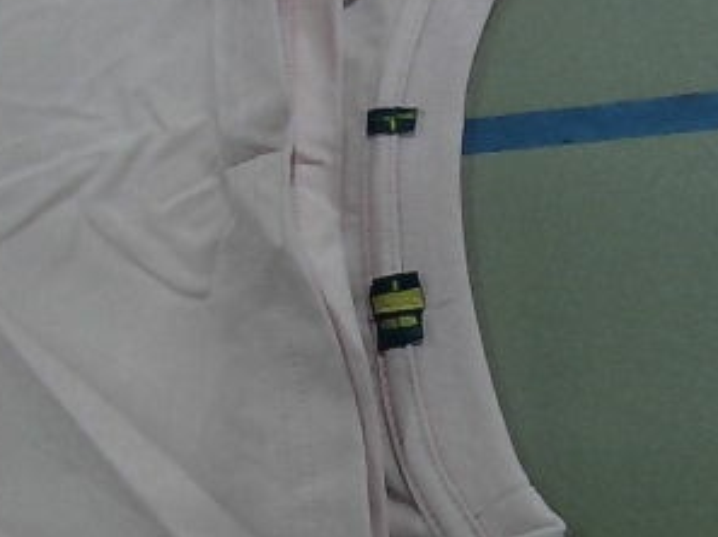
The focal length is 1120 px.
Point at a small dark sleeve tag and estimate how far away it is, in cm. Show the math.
Position in the image: (397, 301)
Opposite edges: (392, 273), (405, 345)
Size in pixels = sqrt((405 - 392)**2 + (345 - 273)**2) = 73 px
Real size ~ 1.8 cm
Depth = focal length * real size / size in pixels = 1120 * 1.8 / 73 = 27.6 cm
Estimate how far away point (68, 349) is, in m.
0.28
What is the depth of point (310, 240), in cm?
26.9
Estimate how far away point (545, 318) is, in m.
0.25
